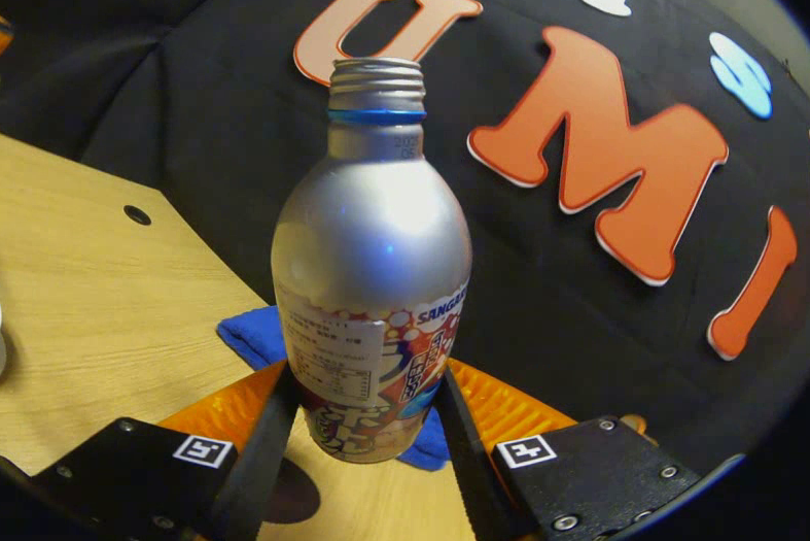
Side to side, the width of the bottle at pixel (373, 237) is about 5.4 cm.
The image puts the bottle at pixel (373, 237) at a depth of 7.6 cm.
